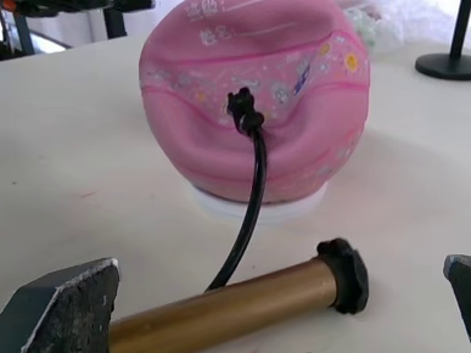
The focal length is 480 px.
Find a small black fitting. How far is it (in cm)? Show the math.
Position in the image: (343, 261)
Opposite edges: (334, 239), (357, 312)
Size in pixels = √((357 - 334)² + (312 - 239)²) = 77 px
True size ≈ 4.4 cm
Depth = focal length · true size / size in pixels = 480 · 4.4 / 77 = 27.4 cm
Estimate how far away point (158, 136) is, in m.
0.350
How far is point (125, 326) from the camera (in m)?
0.232
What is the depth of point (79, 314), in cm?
8.0
